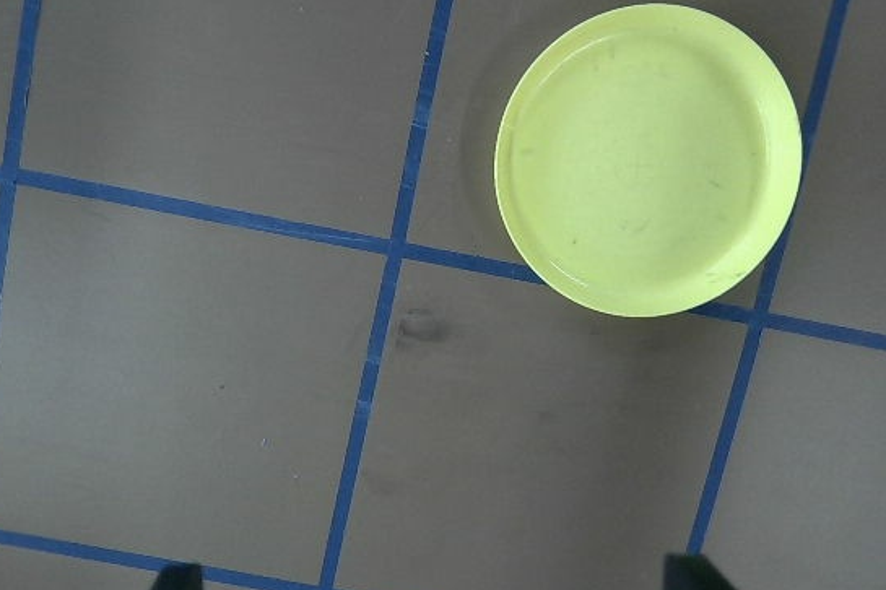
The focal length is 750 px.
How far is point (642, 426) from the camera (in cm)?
49.4
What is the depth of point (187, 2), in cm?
45.1
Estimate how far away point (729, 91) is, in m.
0.454
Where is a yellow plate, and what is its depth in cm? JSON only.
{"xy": [647, 158], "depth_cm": 46.3}
